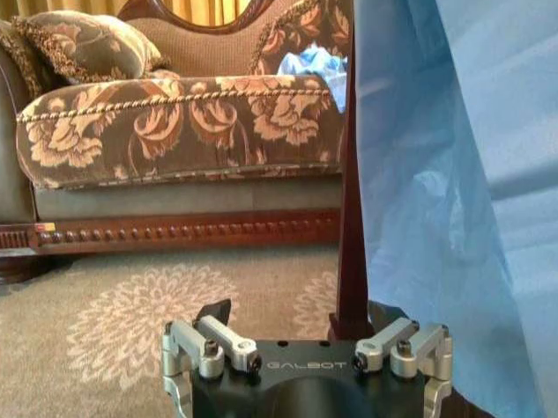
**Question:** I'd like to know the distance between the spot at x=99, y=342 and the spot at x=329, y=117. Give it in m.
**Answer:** Roughly 0.748 m.

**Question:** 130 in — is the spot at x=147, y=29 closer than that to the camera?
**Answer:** Yes

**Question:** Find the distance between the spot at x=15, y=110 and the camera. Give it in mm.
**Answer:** About 814 mm from the camera.

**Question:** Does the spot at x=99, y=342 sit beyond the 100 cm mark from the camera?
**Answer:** No

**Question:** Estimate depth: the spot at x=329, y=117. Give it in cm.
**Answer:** About 82.2 cm.

